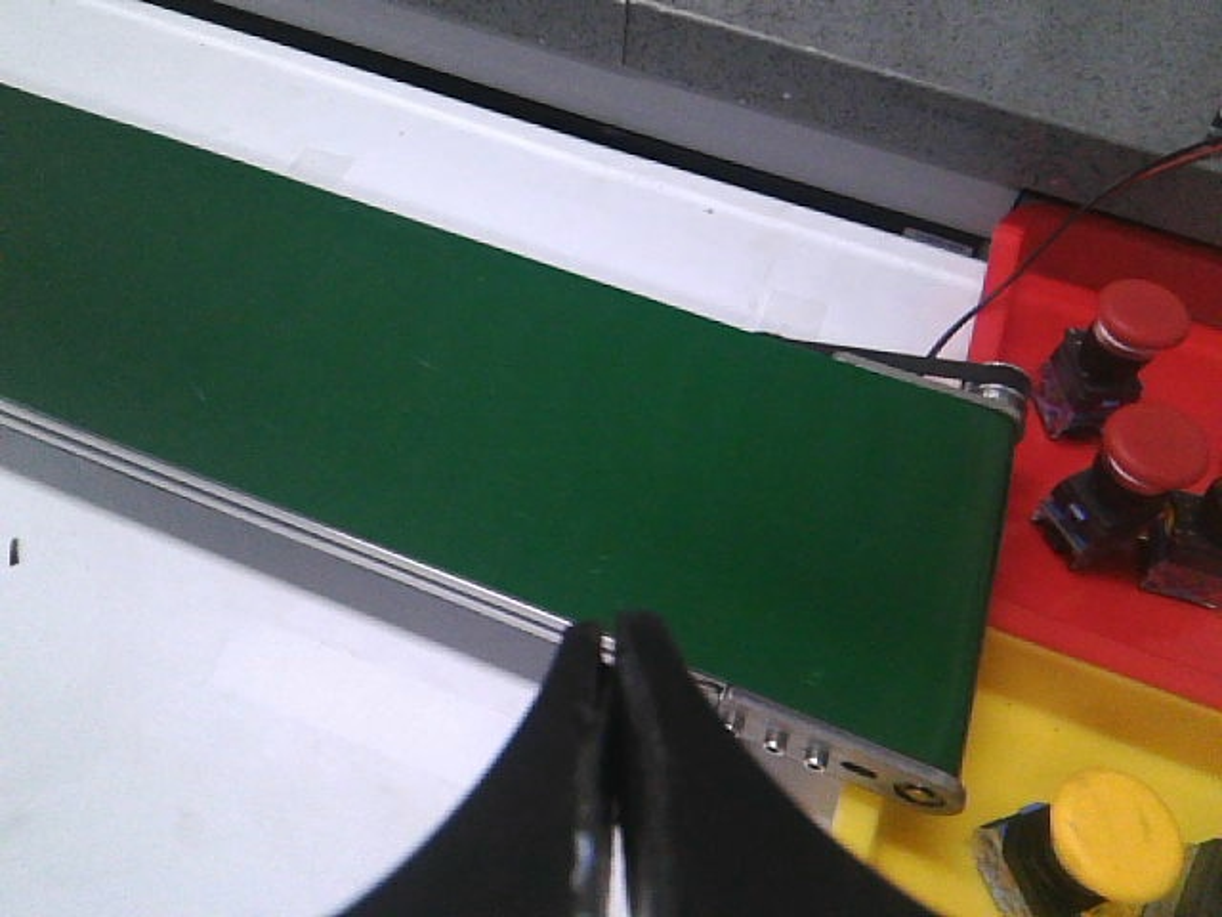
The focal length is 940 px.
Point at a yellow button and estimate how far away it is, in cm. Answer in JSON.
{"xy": [1117, 841], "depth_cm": 27.7}
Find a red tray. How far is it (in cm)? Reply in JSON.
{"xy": [1159, 640], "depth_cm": 39.4}
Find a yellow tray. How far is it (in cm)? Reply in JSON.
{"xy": [1054, 715], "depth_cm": 37.2}
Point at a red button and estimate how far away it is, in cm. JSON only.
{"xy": [1156, 449], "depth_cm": 35.6}
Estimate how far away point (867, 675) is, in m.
0.309
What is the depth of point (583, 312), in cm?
39.0
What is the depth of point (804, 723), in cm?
29.8
